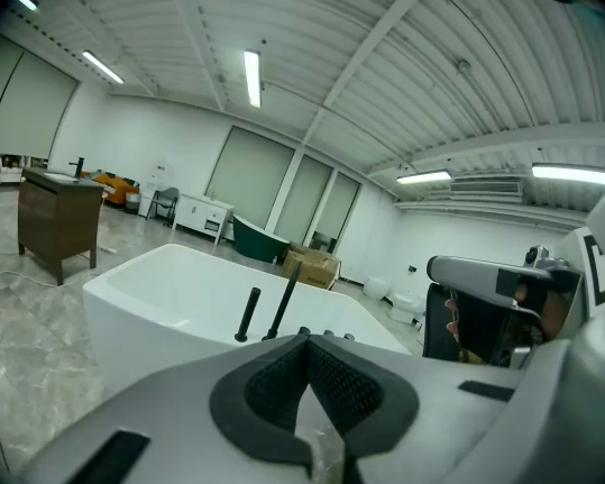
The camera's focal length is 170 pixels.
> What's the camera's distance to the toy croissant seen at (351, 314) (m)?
no toy croissant in view
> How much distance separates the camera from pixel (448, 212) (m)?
about 3.08 m
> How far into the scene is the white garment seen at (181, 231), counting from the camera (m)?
no white garment in this image
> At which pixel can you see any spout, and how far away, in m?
(283, 300), 0.51 m
